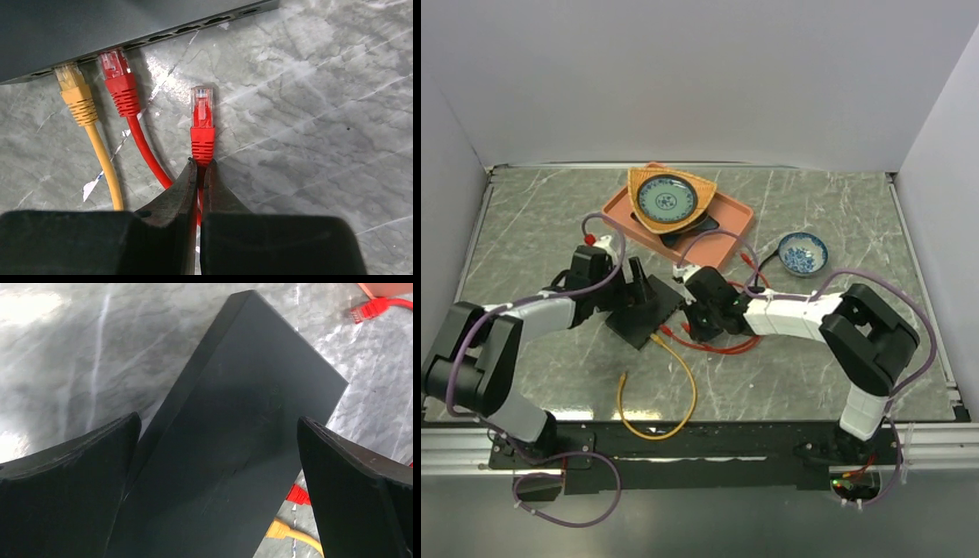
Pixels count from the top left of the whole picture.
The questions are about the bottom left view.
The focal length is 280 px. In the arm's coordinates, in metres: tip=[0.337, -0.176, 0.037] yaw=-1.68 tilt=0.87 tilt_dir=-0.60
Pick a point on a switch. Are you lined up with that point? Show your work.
Switch: pixel (235, 429)
Where the gripper would land if lowered vertically: (216, 421)
Offset right in the image ≈ 0.012 m
Offset up in the image ≈ -0.007 m
Image right, in the arm's axes = (cos(yaw), sin(yaw)) = (cos(-1.68), sin(-1.68)) = (-0.109, -0.994)
Image up, in the arm's axes = (-sin(yaw), cos(yaw)) = (0.994, -0.109)
Move = offset right * image right + offset up * image up = 0.012 * (-0.109, -0.994) + (-0.007) * (0.994, -0.109) = (-0.008, -0.011) m
New position = tip + move = (0.337, -0.176) + (-0.008, -0.011) = (0.329, -0.187) m
Distance to move = sqrt((-0.008)^2 + (-0.011)^2) = 0.014 m
Lined up (within 0.02 m)? 0.014 < 0.02, so yes
